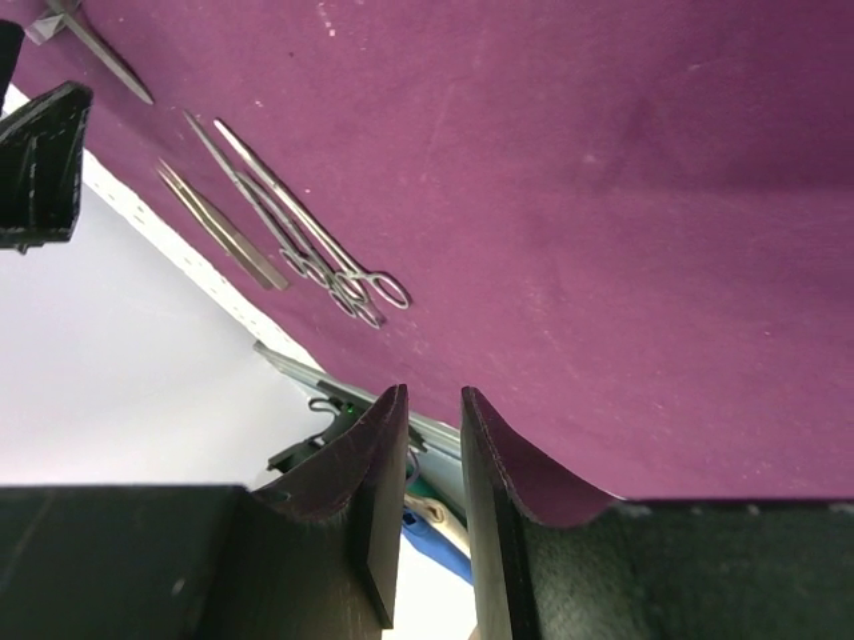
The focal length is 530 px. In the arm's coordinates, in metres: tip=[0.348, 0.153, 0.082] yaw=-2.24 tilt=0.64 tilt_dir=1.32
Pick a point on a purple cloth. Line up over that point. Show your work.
Purple cloth: pixel (603, 192)
Where the gripper would land: (554, 224)
Offset right in the picture: about 0.011 m
Offset up in the picture: about 0.024 m
Picture right, in the arm's axes = (cos(yaw), sin(yaw)) = (cos(-2.24), sin(-2.24)) = (-0.620, -0.784)
Picture up, in the arm's axes = (-sin(yaw), cos(yaw)) = (0.784, -0.620)
Move = offset right * picture right + offset up * picture up = 0.011 * (-0.620, -0.784) + 0.024 * (0.784, -0.620) = (0.012, -0.024) m
New position = tip + move = (0.348, 0.153) + (0.012, -0.024) = (0.360, 0.129) m
Distance to move = sqrt(0.012^2 + (-0.024)^2) = 0.027 m
Lined up to begin with (within 0.02 m)? 0.027 >= 0.02, so no
